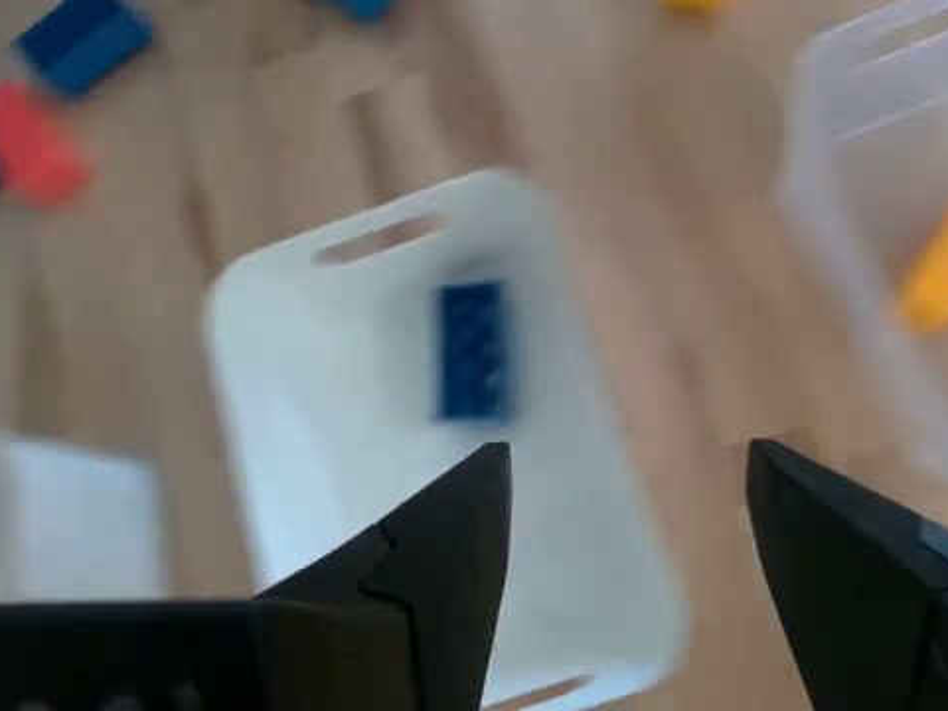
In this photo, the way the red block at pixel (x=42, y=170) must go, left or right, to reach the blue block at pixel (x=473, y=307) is right.
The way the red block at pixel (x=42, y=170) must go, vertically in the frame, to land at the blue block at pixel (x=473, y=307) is down.
